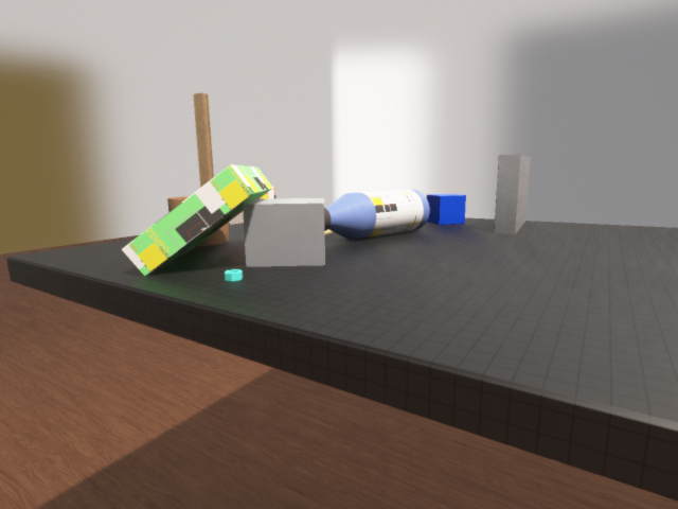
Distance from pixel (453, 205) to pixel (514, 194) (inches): 5.2
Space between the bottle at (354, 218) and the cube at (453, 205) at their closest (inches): 3.1
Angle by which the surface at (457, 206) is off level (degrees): 90
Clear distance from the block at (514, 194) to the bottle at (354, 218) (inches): 3.6
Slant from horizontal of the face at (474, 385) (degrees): 90
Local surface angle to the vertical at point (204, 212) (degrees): 0
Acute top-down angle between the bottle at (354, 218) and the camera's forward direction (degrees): 49
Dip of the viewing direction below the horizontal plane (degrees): 11
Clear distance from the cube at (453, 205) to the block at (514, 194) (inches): 2.4
